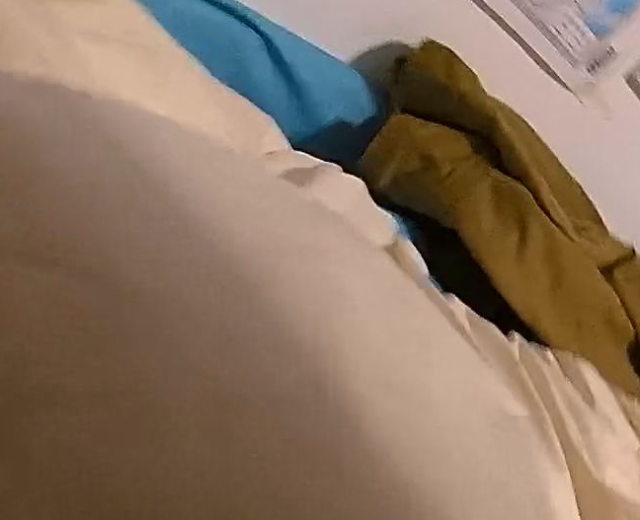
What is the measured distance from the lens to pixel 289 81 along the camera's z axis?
0.34m

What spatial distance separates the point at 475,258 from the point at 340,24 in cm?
15.9

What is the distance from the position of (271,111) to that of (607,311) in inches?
8.94

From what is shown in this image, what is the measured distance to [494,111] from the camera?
1.093ft

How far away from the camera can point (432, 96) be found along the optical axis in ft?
1.13

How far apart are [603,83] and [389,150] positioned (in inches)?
8.13

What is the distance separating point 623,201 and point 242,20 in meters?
0.37

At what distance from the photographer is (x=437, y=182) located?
32.2cm

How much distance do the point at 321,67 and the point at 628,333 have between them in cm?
24.3

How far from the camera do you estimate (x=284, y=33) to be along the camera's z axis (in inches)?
13.08

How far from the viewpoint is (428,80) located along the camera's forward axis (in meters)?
0.34

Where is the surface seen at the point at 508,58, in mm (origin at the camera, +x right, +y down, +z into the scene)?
(127, -144, 387)

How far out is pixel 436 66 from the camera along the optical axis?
340 millimetres

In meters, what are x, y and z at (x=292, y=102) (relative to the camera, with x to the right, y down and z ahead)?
(-0.014, -0.094, 0.349)

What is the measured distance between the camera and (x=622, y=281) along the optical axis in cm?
35.9

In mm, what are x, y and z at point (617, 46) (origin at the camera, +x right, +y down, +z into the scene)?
(215, -170, 391)

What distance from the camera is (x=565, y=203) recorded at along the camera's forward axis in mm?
393
